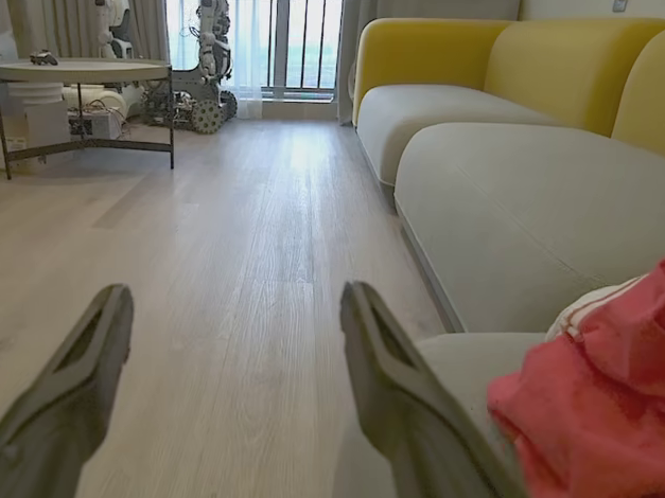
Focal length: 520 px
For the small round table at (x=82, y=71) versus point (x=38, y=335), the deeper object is the small round table at (x=82, y=71).
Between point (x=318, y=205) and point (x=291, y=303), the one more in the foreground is point (x=291, y=303).
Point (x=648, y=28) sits 1.73 m from the camera.
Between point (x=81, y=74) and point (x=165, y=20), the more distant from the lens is point (x=165, y=20).
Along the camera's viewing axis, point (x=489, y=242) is 0.96 m out.
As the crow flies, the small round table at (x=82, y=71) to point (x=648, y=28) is 1.98 m.
